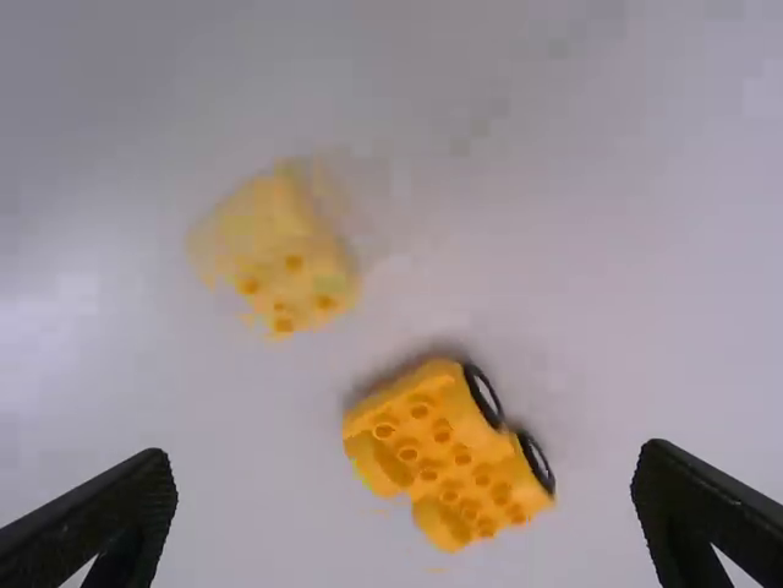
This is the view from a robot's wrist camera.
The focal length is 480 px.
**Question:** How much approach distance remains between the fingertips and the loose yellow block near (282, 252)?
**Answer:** 2.9 in

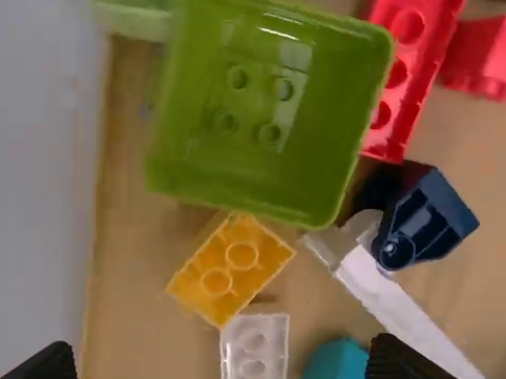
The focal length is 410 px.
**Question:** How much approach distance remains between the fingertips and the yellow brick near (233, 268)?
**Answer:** 2.8 in

